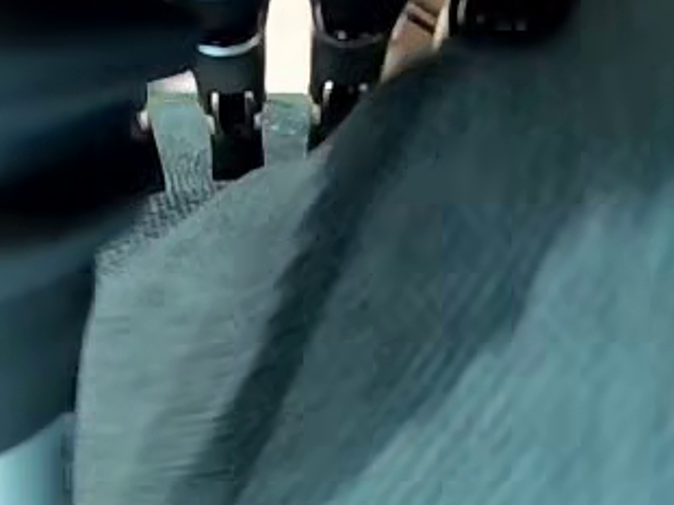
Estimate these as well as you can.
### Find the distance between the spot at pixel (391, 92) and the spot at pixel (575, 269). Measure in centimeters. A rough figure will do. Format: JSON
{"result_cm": 4}

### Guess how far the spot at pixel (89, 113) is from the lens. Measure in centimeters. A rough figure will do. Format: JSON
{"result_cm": 5}

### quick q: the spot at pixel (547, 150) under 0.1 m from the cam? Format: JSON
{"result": true}

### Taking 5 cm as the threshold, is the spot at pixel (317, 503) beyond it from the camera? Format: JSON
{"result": true}

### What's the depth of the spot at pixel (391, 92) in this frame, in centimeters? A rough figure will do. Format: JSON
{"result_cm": 10}

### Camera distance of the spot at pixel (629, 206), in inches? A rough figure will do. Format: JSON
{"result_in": 3}

